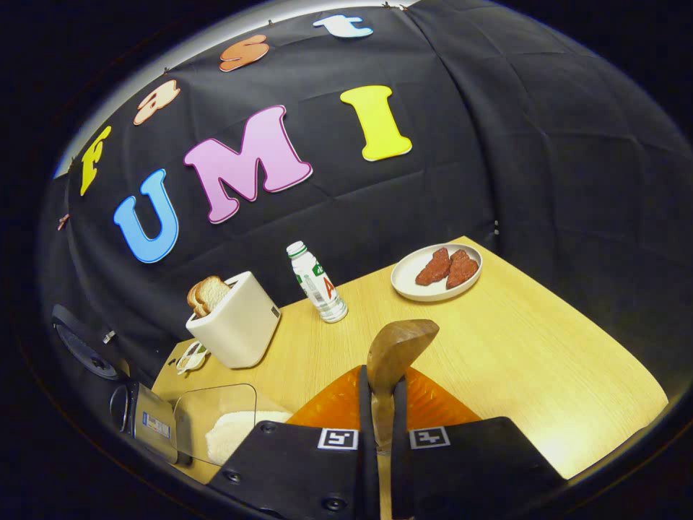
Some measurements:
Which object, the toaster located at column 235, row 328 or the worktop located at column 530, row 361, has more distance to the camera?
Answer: The toaster lies farther out.
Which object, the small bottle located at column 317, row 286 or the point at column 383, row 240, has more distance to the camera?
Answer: The point at column 383, row 240 lies farther out.
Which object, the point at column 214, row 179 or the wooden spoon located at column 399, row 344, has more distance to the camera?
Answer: The point at column 214, row 179 lies farther out.
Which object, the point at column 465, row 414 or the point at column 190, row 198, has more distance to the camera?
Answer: The point at column 190, row 198 lies farther out.
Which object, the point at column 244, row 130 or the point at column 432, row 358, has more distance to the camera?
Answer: The point at column 244, row 130 lies farther out.
